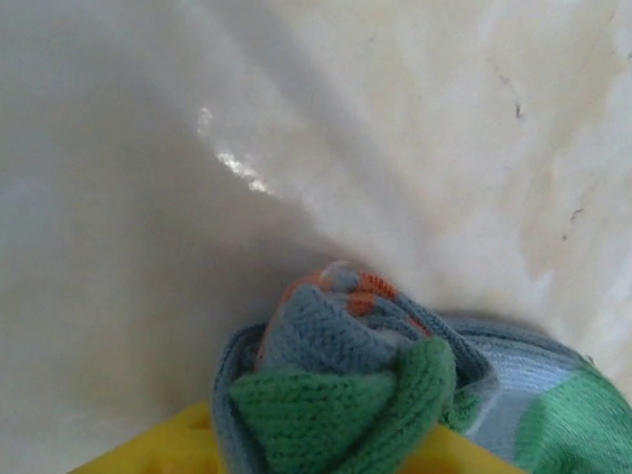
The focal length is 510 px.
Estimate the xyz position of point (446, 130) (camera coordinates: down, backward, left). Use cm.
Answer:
(-2.0, -9.9, -2.5)

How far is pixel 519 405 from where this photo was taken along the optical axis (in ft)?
0.429

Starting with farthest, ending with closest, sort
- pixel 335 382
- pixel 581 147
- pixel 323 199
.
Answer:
1. pixel 581 147
2. pixel 323 199
3. pixel 335 382

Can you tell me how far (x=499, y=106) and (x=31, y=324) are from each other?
0.307 ft

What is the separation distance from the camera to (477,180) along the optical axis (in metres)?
0.107

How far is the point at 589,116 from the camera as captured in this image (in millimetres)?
113

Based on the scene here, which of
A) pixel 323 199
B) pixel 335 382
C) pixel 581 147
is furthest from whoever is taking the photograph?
pixel 581 147

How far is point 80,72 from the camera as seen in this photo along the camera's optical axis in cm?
6.9

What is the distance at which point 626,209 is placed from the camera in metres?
0.132

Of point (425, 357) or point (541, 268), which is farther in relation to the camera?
point (541, 268)

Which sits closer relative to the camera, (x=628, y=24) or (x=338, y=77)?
(x=338, y=77)

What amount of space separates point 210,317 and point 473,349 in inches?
2.04

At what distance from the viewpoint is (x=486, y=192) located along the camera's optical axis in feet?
0.360

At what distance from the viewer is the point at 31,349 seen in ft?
0.270

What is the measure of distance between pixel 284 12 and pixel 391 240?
0.048 meters

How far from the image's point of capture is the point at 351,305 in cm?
9.4

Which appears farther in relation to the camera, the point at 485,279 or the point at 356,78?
the point at 485,279

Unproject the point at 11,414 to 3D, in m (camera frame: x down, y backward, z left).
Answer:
(0.031, -0.085, 0.053)

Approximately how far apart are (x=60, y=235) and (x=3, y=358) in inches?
0.94

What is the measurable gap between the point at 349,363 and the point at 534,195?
0.066 m

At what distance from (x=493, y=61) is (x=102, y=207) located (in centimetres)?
7.4

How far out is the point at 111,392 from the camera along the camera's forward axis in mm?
92

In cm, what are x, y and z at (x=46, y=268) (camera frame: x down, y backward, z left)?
(0.5, -7.8, 4.2)
